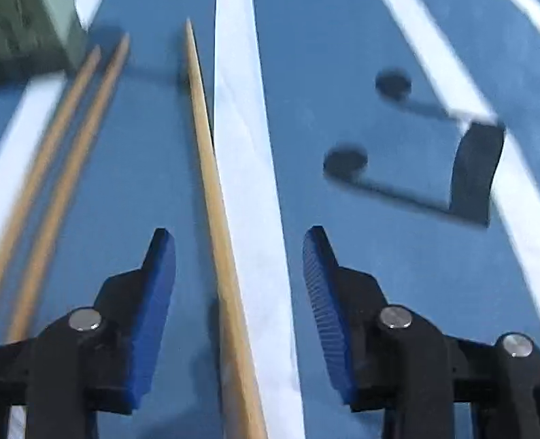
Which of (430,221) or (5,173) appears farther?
(5,173)

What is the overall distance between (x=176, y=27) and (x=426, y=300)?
237 millimetres

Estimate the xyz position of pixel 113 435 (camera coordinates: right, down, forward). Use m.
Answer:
(-0.055, 0.083, 0.133)

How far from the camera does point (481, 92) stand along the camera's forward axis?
0.725 ft

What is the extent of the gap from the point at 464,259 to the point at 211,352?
0.109 meters

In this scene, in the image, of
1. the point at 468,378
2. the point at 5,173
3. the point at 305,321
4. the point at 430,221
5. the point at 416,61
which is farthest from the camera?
the point at 416,61

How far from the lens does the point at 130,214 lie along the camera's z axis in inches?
7.25

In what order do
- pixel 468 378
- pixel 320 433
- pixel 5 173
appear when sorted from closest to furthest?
pixel 468 378 → pixel 320 433 → pixel 5 173

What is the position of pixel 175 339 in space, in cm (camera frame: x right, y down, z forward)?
(-3.5, 4.7, 15.4)

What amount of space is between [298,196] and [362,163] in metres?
0.036

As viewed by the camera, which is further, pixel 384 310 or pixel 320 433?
pixel 320 433

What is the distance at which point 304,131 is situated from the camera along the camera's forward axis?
8.22 inches

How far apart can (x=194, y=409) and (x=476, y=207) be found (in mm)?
147

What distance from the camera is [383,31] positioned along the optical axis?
0.844 feet

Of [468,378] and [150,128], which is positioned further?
[150,128]

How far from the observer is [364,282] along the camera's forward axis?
98 mm

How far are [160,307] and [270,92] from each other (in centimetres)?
15.8

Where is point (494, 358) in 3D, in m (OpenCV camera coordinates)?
(0.048, 0.032, 0.077)

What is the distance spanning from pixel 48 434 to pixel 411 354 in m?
0.064

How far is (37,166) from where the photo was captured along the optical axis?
0.648 ft

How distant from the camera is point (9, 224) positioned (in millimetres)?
180

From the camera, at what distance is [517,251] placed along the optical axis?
0.542 feet

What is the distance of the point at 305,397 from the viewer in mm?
141
